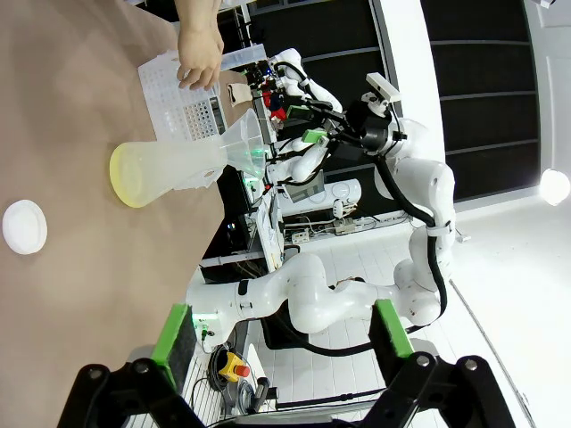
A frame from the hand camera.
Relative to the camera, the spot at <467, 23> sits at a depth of 3.6 metres.
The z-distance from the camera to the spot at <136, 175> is 0.4 metres.
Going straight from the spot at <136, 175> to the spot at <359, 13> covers 4.5 metres.
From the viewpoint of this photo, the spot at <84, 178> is 0.4 metres away.
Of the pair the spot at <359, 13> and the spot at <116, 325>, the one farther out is the spot at <359, 13>.
